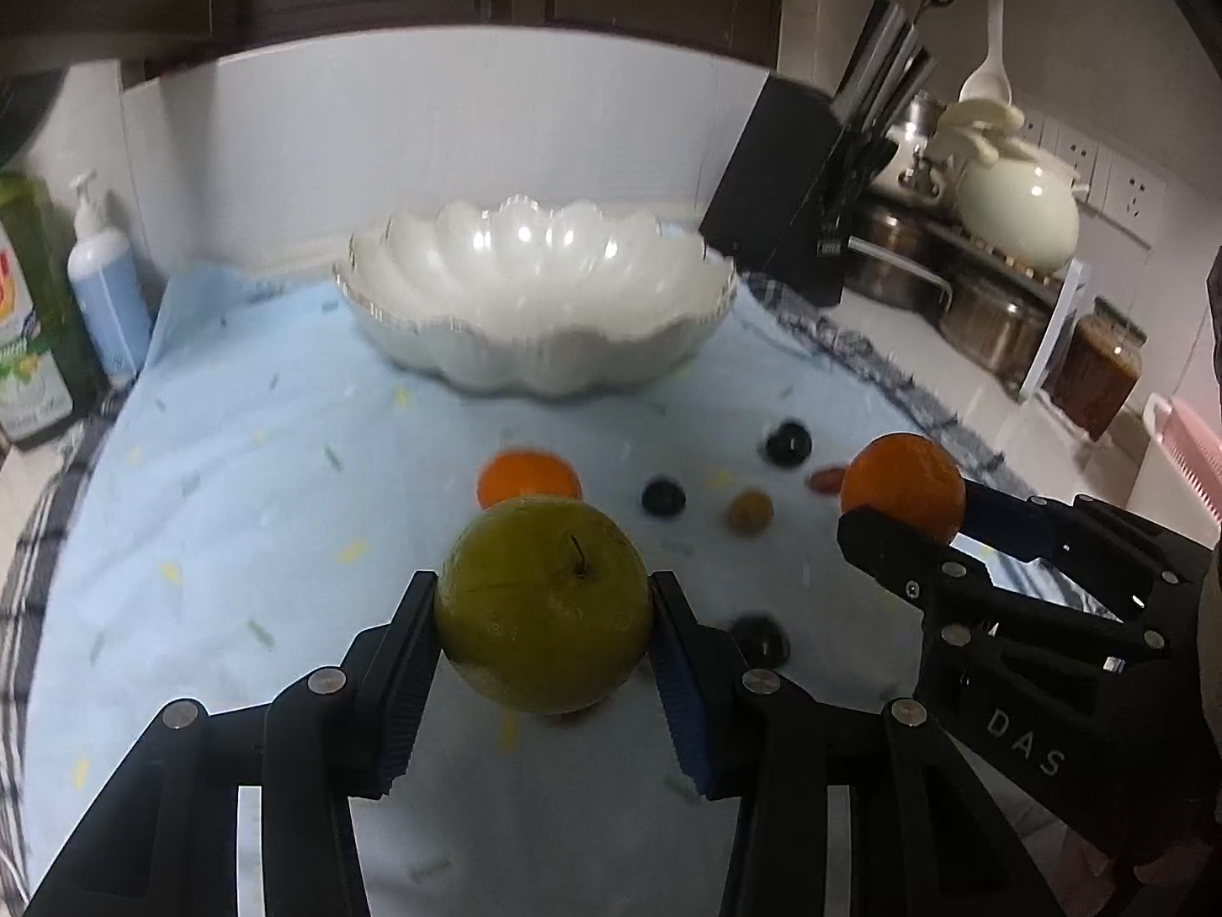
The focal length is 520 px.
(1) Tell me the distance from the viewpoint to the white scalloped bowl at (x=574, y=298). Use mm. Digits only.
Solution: 420
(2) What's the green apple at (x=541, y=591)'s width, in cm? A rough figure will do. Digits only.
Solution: 4
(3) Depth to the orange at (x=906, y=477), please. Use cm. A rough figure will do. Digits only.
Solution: 13
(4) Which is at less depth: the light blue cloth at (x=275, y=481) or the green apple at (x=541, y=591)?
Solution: green apple
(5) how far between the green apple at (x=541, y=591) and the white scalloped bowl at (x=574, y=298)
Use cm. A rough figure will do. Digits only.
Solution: 36
